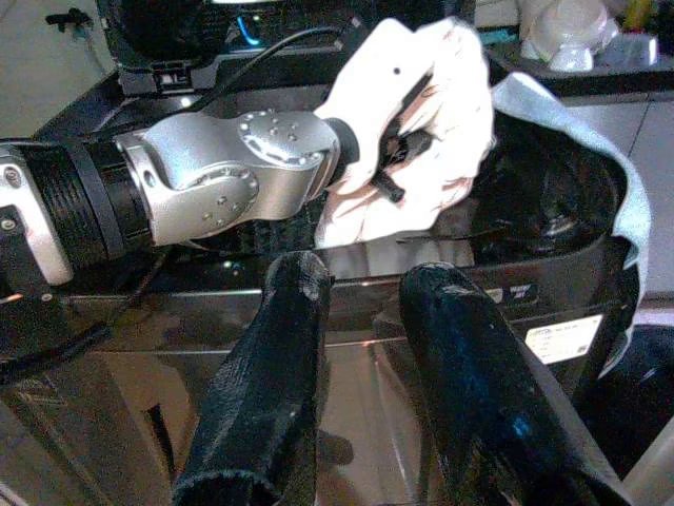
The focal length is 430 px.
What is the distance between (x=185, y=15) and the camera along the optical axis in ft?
2.008

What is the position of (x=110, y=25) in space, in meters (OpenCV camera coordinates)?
(-0.340, -0.331, 0.637)

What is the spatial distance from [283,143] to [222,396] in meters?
0.169

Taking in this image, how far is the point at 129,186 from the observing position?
177 mm

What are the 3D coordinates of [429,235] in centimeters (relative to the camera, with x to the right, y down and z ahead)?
(7.1, -0.9, 33.1)

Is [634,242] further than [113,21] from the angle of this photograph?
No

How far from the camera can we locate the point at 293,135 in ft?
0.719

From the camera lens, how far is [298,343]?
6.8cm

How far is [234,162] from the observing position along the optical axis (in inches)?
7.70

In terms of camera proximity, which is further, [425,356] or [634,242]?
[634,242]

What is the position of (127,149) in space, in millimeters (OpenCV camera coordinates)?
(-90, -42, 182)

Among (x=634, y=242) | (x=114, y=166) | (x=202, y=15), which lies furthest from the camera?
(x=202, y=15)

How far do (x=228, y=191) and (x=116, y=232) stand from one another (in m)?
0.050

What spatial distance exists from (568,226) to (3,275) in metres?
0.301

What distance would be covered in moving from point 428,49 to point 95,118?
54.6cm

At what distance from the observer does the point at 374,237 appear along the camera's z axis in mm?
324

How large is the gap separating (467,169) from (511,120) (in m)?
0.064

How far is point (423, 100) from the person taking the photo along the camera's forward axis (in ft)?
0.911

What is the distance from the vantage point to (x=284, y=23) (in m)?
0.668

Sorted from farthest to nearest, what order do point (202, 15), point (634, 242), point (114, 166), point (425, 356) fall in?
point (202, 15)
point (634, 242)
point (114, 166)
point (425, 356)

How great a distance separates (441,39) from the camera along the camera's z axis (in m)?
0.263

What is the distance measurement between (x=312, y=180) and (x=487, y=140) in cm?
14.4

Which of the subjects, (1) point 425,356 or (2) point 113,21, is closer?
(1) point 425,356
